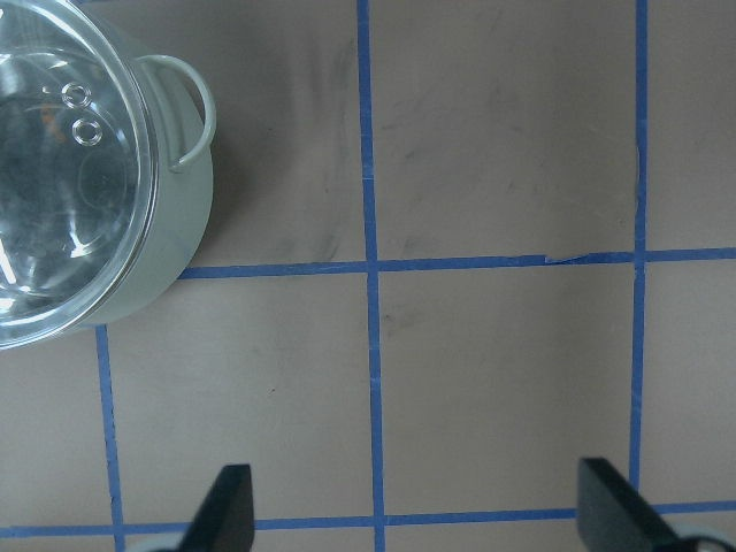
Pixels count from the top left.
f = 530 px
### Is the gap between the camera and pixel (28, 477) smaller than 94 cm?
yes

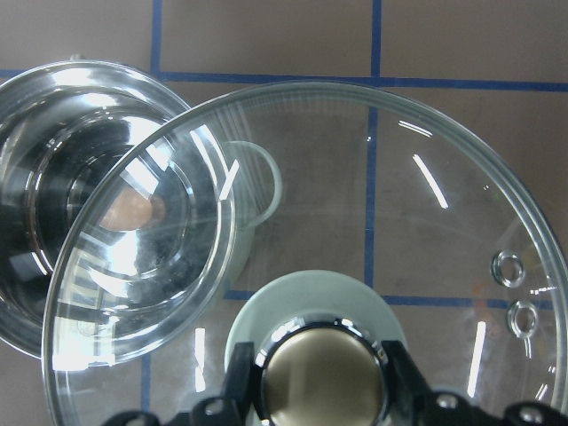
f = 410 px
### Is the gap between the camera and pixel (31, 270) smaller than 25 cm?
no

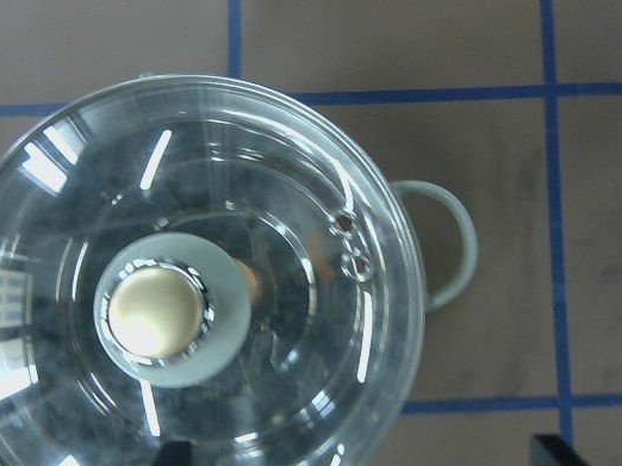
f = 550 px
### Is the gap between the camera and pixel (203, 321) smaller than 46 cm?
yes

